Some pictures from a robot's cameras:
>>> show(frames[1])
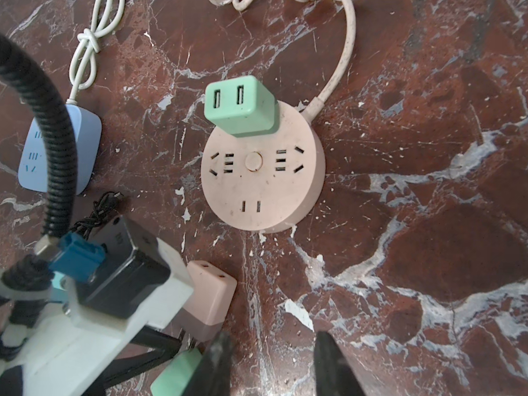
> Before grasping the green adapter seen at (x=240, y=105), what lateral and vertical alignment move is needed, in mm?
16 mm left; 38 mm up
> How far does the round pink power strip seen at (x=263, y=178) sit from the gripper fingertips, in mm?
142 mm
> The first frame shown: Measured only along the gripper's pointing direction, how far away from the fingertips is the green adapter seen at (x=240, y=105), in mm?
133 mm
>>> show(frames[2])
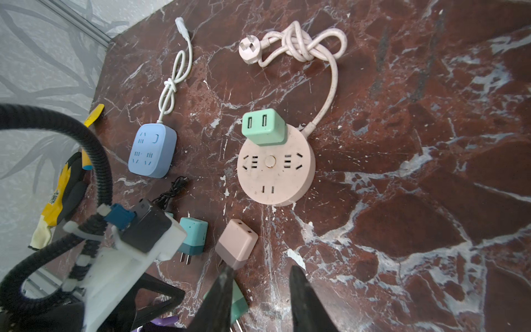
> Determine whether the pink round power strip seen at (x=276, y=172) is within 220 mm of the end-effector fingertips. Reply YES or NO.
YES
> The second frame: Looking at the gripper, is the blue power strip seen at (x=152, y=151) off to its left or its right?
left
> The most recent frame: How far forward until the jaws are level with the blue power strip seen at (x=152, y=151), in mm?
268 mm
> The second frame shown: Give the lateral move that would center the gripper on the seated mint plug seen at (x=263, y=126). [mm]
7 mm right
